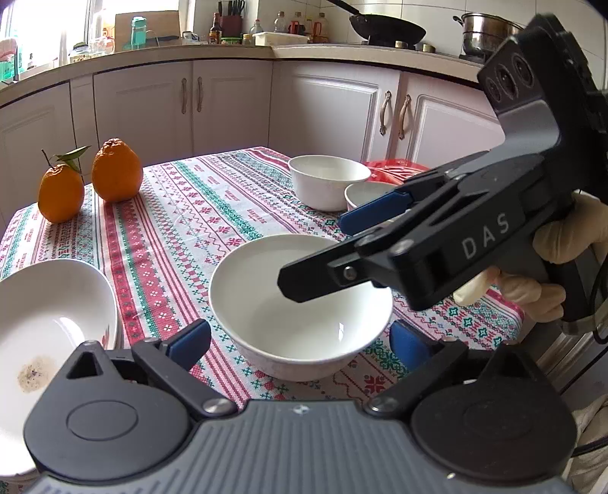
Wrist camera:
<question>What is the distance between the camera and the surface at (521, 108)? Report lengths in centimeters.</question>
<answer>9.5 centimeters</answer>
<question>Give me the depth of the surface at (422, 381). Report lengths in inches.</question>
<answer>2.7 inches</answer>
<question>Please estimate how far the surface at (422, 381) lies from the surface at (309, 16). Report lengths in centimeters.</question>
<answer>174.4 centimeters</answer>
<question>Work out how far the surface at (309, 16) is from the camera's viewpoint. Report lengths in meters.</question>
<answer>1.158 meters</answer>
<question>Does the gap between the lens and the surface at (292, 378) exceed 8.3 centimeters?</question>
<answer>yes</answer>
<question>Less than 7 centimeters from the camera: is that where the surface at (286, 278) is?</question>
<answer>no</answer>
